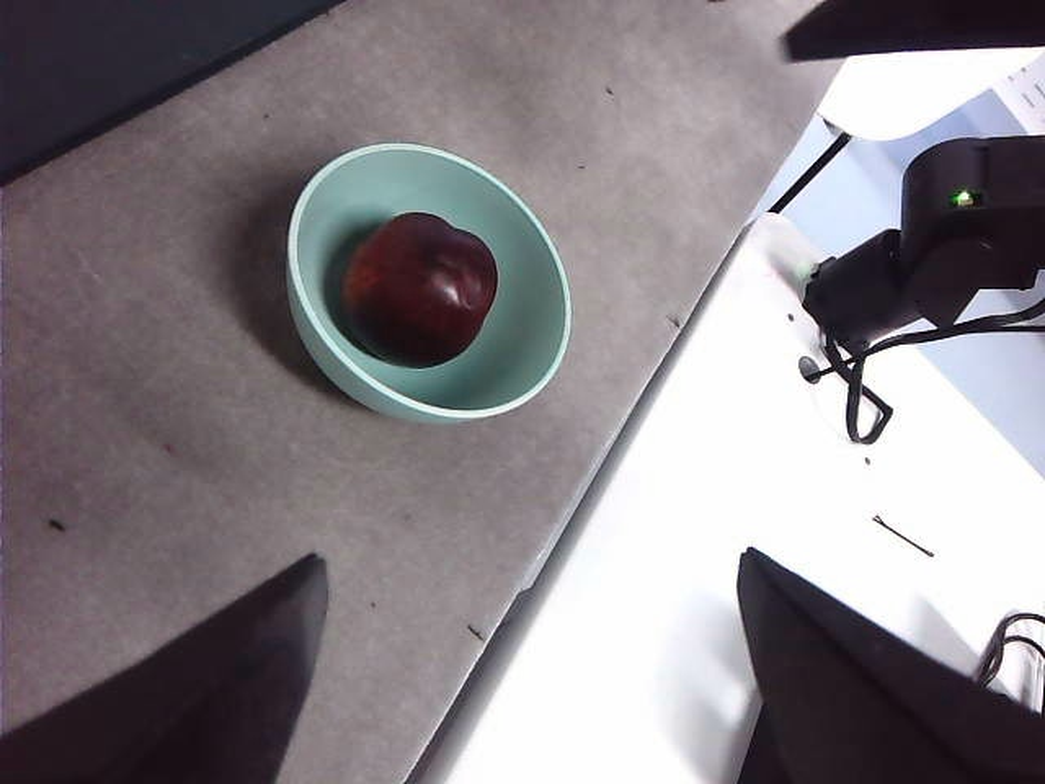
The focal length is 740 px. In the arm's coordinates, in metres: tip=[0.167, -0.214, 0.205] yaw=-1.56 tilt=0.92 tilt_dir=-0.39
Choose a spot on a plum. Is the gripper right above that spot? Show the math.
Plum: at (420, 285)
Where the gripper would land: (308, 678)
Gap right in the image: about 0.012 m
Gap up in the image: about 0.139 m
Image right, in the arm's axes = (cos(yaw), sin(yaw)) = (cos(-1.56), sin(-1.56)) = (0.011, -1.000)
Image up, in the arm's axes = (-sin(yaw), cos(yaw)) = (1.000, 0.011)
Move = gap right * image right + gap up * image up = 0.012 * (0.011, -1.000) + 0.139 * (1.000, 0.011) = (0.139, -0.010) m
Target = tip + move = (0.167, -0.214) + (0.139, -0.010) = (0.306, -0.224) m
Length of the move = sqrt(0.139^2 + (-0.010)^2) = 0.139 m
Lined up (within 0.02 m)? 0.139 >= 0.02, so no
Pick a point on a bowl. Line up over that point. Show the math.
Bowl: at (523, 366)
Where the gripper would land: (308, 678)
Gap right in the image: about 0.065 m
Gap up in the image: about 0.125 m
Image right, in the arm's axes = (cos(yaw), sin(yaw)) = (cos(-1.56), sin(-1.56)) = (0.011, -1.000)
Image up, in the arm's axes = (-sin(yaw), cos(yaw)) = (1.000, 0.011)
Move = gap right * image right + gap up * image up = 0.065 * (0.011, -1.000) + 0.125 * (1.000, 0.011) = (0.126, -0.064) m
Target = tip + move = (0.167, -0.214) + (0.126, -0.064) = (0.293, -0.278) m
Length of the move = sqrt(0.126^2 + (-0.064)^2) = 0.141 m
Lined up before moving (within 0.02 m)? 0.141 >= 0.02, so no
